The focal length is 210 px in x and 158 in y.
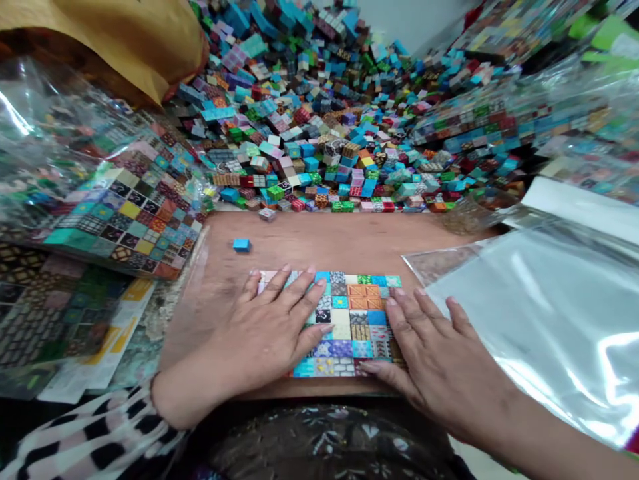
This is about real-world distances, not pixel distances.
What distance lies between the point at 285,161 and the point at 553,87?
0.418 meters

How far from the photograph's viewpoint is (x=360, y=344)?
8.86 inches

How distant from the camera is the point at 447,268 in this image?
33.5cm

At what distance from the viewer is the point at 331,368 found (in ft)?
0.684

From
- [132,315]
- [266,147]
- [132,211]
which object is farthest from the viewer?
[266,147]

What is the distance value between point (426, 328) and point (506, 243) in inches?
10.29

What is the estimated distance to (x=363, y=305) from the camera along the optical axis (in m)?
0.252

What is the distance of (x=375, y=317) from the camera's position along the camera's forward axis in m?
0.244

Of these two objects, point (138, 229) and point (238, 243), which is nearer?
point (138, 229)

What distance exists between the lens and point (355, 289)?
0.869 ft

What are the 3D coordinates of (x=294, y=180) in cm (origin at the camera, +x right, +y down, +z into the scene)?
(-4.3, -13.4, 36.1)

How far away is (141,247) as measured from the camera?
23.7 cm

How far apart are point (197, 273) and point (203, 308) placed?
66 mm

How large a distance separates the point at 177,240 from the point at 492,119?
573 mm

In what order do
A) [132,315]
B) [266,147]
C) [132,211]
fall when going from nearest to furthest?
1. [132,211]
2. [132,315]
3. [266,147]

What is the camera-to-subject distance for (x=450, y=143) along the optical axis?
0.436 meters

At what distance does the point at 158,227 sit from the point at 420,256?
15.02 inches

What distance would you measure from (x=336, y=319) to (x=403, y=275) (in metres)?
0.147

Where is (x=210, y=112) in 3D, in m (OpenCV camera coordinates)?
(-0.193, -0.300, 0.376)

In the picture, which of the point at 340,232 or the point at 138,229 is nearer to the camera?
the point at 138,229

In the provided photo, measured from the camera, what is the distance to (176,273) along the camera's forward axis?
295mm

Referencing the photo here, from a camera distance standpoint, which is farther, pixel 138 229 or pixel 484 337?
pixel 484 337

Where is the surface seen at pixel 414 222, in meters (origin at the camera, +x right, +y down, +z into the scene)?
(0.173, -0.042, 0.393)
